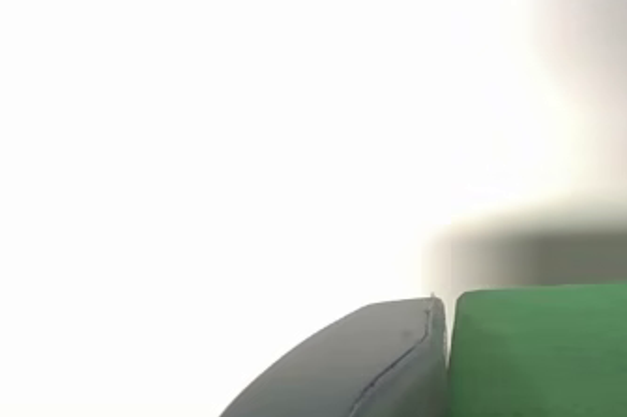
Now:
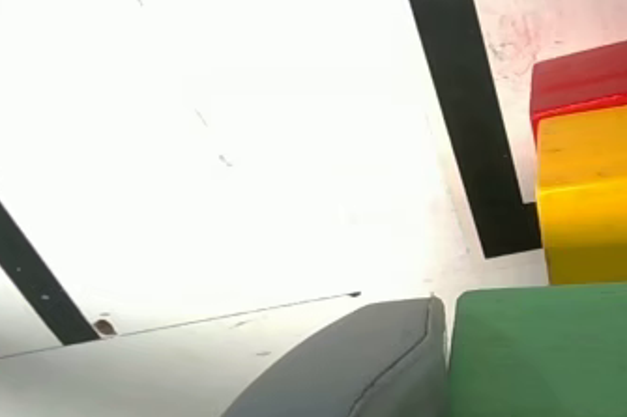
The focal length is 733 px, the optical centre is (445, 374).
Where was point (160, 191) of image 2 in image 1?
out of view
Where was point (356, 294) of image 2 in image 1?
out of view
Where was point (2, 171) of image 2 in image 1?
out of view
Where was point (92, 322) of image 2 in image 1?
out of view
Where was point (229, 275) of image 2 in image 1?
out of view
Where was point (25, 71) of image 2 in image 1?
out of view
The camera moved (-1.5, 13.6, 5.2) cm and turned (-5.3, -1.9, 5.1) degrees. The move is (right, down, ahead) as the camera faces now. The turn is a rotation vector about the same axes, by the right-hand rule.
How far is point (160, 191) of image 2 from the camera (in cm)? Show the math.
In image 1: out of view, so can't triangulate
Depth: about 25.9 cm
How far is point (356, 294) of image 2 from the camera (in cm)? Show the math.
In image 1: out of view, so can't triangulate
Depth: about 28.0 cm
